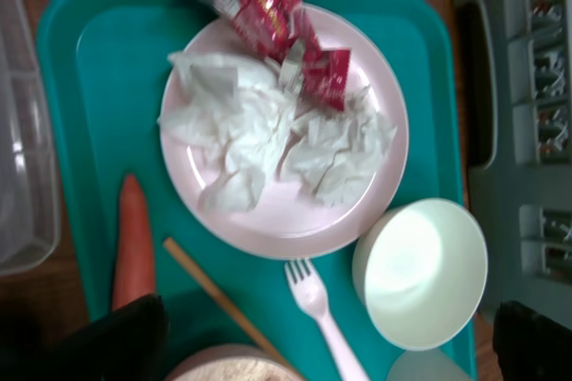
In the pointing direction, the distance still to close between the jaws and the red wrapper seen at (270, 21) is 17.1 cm.
The lateral move that lines the hand up with the carrot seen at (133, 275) is 12.7 cm to the left.
To line up with the red wrapper seen at (270, 21), the gripper must shift left.
The z-distance from the camera to the carrot is 22.1 cm.
